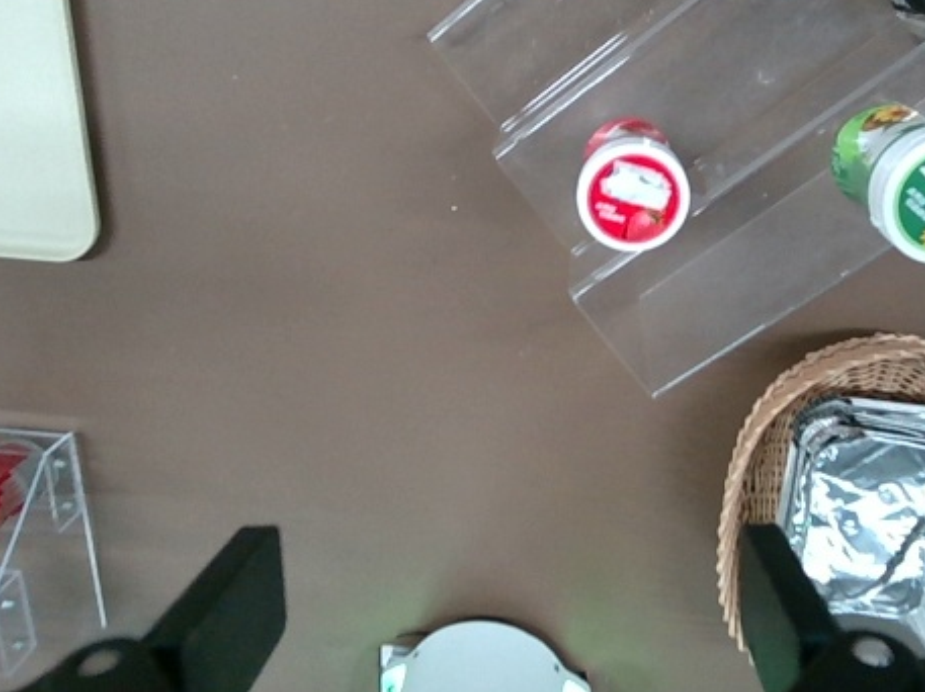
If the arm must approach the green gum from the side without crossing over the red canister in the image, should it come from the right or left?
(a) right
(b) left
Answer: a
From the camera's view, which way, right or left, would the gripper need to slide to meet the green gum?
(a) left
(b) right
Answer: b
Which image direction, right or left, takes a centred tool toward the red canister?
(a) left
(b) right
Answer: b
